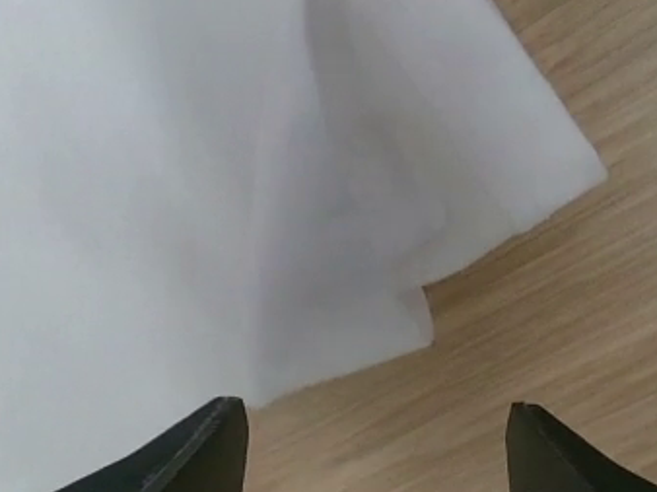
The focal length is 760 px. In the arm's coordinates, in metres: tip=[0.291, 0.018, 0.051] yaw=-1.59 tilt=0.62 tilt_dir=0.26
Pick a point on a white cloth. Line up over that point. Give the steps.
White cloth: at (135, 142)
Where the gripper would land: (405, 361)
Gap right in the image ≈ -0.065 m
Gap up in the image ≈ 0.051 m
Image right, in the arm's axes = (cos(yaw), sin(yaw)) = (cos(-1.59), sin(-1.59)) = (-0.019, -1.000)
Image up, in the arm's axes = (-sin(yaw), cos(yaw)) = (1.000, -0.019)
Move = gap right × image right + gap up × image up = -0.065 × (-0.019, -1.000) + 0.051 × (1.000, -0.019) = (0.052, 0.064) m
Goal = tip + move = (0.291, 0.018) + (0.052, 0.064) = (0.343, 0.082) m
Length of the move = √(0.052² + 0.064²) = 0.082 m
Lined up to begin with (within 0.02 m)? 0.082 ≥ 0.02, so no
